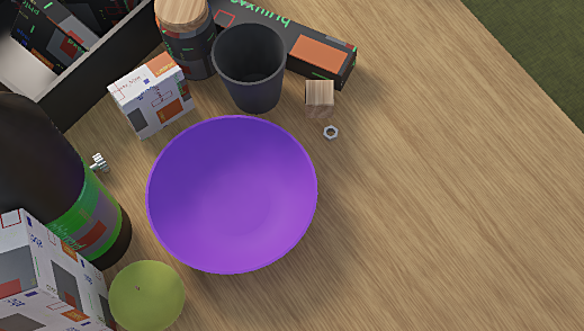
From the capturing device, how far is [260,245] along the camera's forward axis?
70.5 cm

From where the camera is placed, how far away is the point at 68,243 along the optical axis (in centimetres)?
62.0

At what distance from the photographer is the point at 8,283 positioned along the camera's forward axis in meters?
0.498

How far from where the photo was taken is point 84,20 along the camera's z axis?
2.632 ft

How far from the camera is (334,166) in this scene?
75.1 cm

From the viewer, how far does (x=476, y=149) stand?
75.3 cm

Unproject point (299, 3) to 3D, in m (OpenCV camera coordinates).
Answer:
(0.011, -0.208, 0.846)

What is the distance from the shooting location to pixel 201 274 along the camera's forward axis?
2.313 feet

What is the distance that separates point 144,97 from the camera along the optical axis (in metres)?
0.710

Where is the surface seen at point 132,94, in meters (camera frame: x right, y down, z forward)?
(-0.168, -0.075, 0.702)

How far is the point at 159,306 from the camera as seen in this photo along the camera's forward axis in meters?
0.631

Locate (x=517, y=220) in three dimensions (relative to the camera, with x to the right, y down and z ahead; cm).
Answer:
(25.5, 6.2, 71.5)
